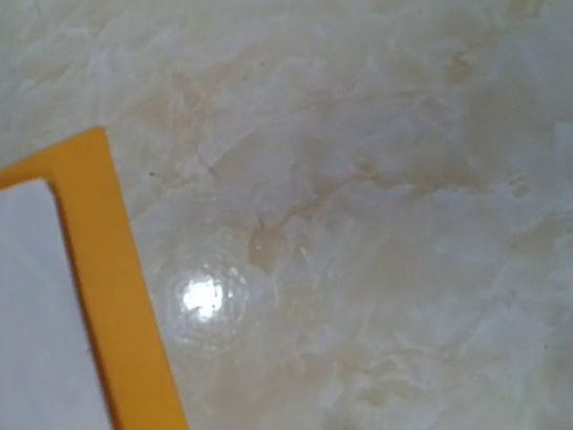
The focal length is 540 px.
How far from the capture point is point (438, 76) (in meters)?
0.228

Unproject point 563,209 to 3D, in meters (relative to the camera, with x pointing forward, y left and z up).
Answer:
(0.208, -0.114, 0.002)

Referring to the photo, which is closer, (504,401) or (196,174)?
(504,401)

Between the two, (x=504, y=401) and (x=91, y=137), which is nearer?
(x=504, y=401)

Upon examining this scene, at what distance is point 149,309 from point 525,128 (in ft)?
0.589

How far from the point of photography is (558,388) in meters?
0.194

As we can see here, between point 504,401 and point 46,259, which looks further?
point 46,259

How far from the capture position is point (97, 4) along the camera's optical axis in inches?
10.43

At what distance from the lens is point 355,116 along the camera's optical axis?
23.0 cm

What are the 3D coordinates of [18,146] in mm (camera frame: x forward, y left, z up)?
(254, 137, 35)

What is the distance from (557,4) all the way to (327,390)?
202 millimetres

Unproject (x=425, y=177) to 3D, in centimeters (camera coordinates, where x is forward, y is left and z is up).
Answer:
(22.0, -5.8, 1.5)

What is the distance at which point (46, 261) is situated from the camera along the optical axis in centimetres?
23.5

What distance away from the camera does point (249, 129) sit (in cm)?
23.6

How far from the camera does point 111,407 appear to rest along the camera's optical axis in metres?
0.217

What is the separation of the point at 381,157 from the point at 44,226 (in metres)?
0.158

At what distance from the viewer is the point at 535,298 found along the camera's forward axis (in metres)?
0.203

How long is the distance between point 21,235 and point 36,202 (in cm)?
1.7

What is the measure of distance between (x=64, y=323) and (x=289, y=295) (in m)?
0.103

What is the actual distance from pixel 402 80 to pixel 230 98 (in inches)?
3.07

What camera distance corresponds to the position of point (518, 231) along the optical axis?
0.687 ft
